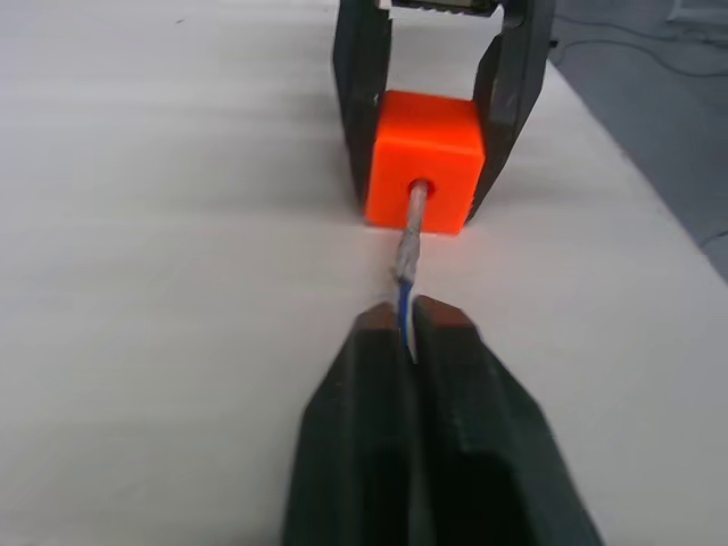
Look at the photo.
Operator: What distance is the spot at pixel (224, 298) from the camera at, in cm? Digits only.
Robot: 11.4
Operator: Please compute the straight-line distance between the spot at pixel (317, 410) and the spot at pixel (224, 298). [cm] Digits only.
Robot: 5.4
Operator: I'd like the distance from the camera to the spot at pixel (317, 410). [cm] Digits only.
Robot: 7.1
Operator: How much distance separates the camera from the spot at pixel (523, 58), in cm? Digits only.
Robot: 11.7
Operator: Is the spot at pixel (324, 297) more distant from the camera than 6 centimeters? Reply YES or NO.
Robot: YES
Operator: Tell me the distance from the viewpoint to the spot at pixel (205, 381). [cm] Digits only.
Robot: 9.8
